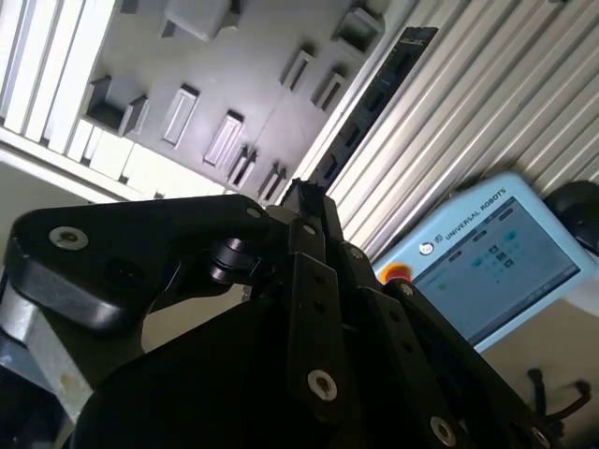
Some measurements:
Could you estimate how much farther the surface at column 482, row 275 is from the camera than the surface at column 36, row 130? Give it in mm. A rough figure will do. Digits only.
94
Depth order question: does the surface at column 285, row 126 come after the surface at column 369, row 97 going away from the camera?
yes
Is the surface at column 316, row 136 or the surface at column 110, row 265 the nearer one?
surface at column 110, row 265
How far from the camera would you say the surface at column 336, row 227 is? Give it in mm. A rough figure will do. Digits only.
140
